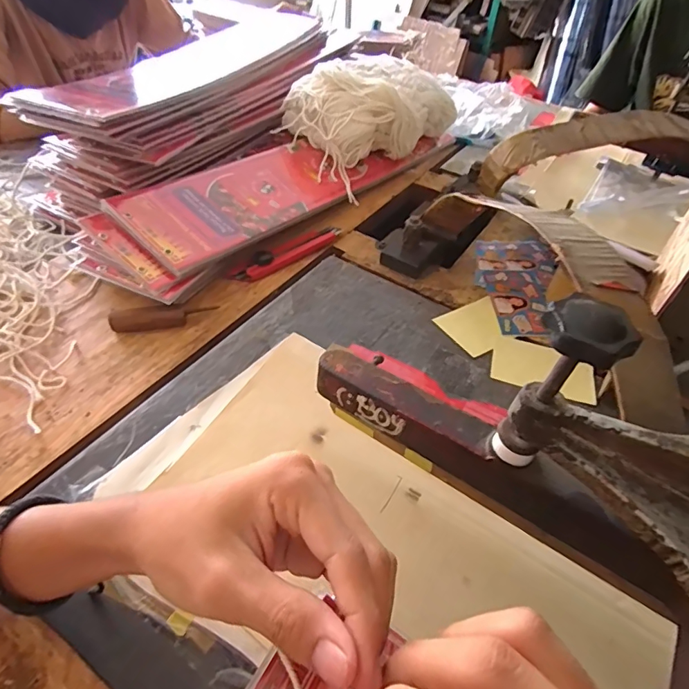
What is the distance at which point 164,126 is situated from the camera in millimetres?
495

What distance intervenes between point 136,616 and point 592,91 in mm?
1315

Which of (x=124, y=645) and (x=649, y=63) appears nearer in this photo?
(x=124, y=645)

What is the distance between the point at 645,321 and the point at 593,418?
11.5cm

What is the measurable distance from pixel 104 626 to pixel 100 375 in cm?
19.8

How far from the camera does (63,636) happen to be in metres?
0.261

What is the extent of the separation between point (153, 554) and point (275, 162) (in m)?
0.491

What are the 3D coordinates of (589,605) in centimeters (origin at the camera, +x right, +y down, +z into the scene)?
(14.9, 15.9, 28.3)

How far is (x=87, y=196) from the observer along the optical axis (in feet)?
1.635

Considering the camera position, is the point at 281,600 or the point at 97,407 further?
the point at 97,407

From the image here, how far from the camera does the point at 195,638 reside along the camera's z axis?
0.864 feet

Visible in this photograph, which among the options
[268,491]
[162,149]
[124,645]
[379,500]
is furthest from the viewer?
[162,149]

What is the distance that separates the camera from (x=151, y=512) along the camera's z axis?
0.673 ft

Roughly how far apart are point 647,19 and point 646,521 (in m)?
1.204

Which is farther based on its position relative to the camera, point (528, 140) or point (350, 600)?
point (528, 140)

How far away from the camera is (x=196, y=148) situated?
0.534 meters

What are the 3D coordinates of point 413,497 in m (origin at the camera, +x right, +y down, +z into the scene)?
(0.048, 0.107, 0.325)

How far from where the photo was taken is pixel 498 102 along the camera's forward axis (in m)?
0.736

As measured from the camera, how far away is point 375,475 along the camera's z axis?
13.12 inches

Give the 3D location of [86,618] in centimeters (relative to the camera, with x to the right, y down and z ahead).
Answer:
(-14.7, 15.6, 26.4)

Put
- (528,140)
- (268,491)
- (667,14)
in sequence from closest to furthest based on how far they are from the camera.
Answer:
1. (268,491)
2. (528,140)
3. (667,14)

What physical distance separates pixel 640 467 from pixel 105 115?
1.587 feet

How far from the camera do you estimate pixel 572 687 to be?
14.4 cm
